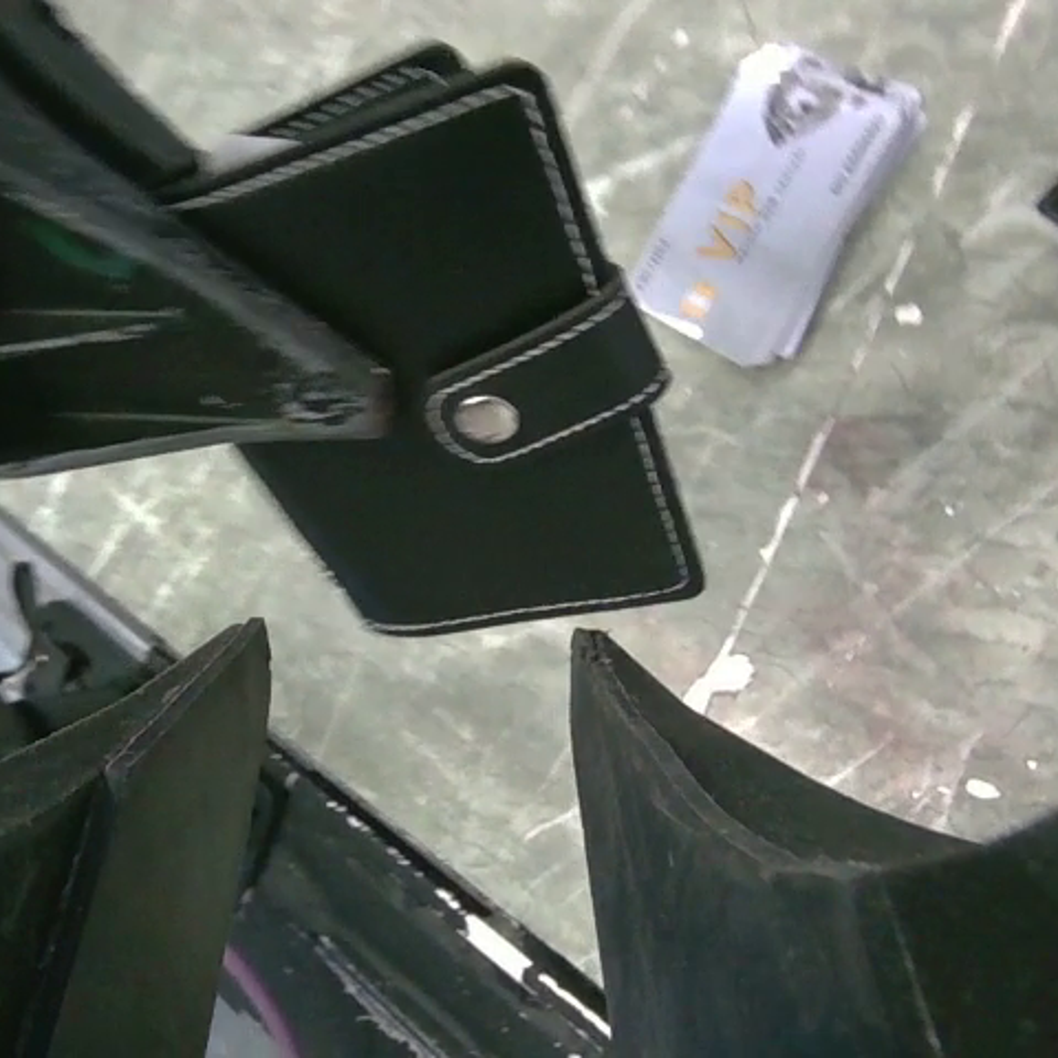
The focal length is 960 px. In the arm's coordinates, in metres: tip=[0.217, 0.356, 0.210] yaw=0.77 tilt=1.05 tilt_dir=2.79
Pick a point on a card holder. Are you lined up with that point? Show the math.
Card holder: at (488, 519)
Going straight down, the gripper lands at: (804, 597)
Offset right in the image ≈ -0.011 m
Offset up in the image ≈ 0.022 m
Image right, in the arm's axes = (cos(yaw), sin(yaw)) = (cos(0.77), sin(0.77)) = (0.718, 0.696)
Image up, in the arm's axes = (-sin(yaw), cos(yaw)) = (-0.696, 0.718)
Move = offset right * image right + offset up * image up = -0.011 * (0.718, 0.696) + 0.022 * (-0.696, 0.718) = (-0.023, 0.008) m
Target = tip + move = (0.217, 0.356) + (-0.023, 0.008) = (0.194, 0.364) m
Distance to move = sqrt((-0.023)^2 + 0.008^2) = 0.024 m
Lined up (within 0.02 m)? 0.024 >= 0.02, so no
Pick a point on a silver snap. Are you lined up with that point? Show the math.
Silver snap: at (488, 419)
Going straight down, the gripper lands at: (804, 597)
Offset right in the image ≈ -0.001 m
Offset up in the image ≈ 0.038 m
Image right, in the arm's axes = (cos(yaw), sin(yaw)) = (cos(0.77), sin(0.77)) = (0.718, 0.696)
Image up, in the arm's axes = (-sin(yaw), cos(yaw)) = (-0.696, 0.718)
Move = offset right * image right + offset up * image up = -0.001 * (0.718, 0.696) + 0.038 * (-0.696, 0.718) = (-0.027, 0.027) m
Target = tip + move = (0.217, 0.356) + (-0.027, 0.027) = (0.190, 0.383) m
Distance to move = sqrt((-0.027)^2 + 0.027^2) = 0.038 m
Lined up (within 0.02 m)? 0.038 >= 0.02, so no
